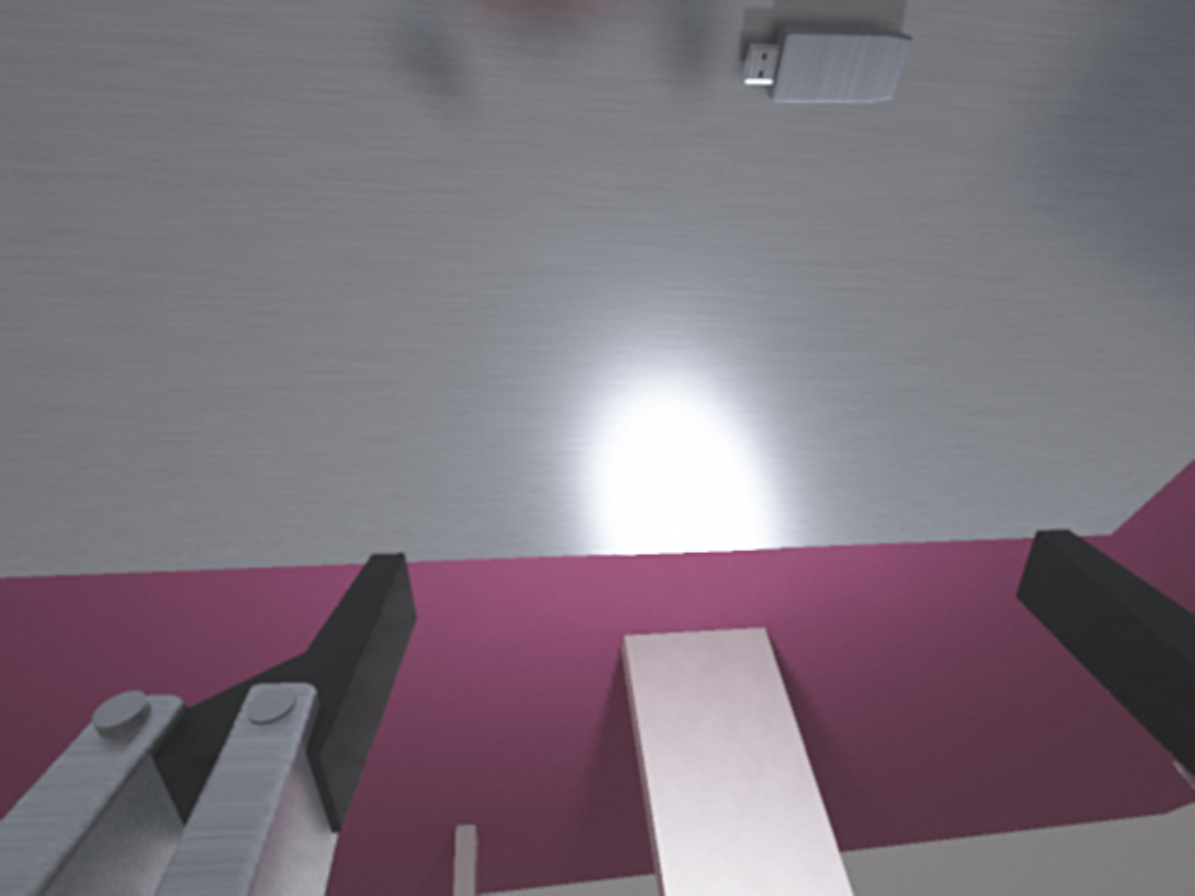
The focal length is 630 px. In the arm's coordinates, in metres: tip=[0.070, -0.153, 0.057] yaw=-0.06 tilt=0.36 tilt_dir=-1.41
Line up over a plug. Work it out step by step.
Plug: at (829, 64)
Going straight down, the gripper lands at: (616, 225)
Gap right in the picture ≈ 0.049 m
Gap up in the picture ≈ 0.039 m
Picture right, in the arm's axes = (cos(yaw), sin(yaw)) = (cos(-0.06), sin(-0.06)) = (0.998, -0.060)
Picture up, in the arm's axes = (-sin(yaw), cos(yaw)) = (0.060, 0.998)
Move = gap right * picture right + gap up * picture up = 0.049 * (0.998, -0.060) + 0.039 * (0.060, 0.998) = (0.051, 0.036) m
Target = tip + move = (0.070, -0.153) + (0.051, 0.036) = (0.121, -0.117) m
Length of the move = sqrt(0.051^2 + 0.036^2) = 0.062 m
Lined up before the move (within 0.02 m)? 0.062 >= 0.02, so no
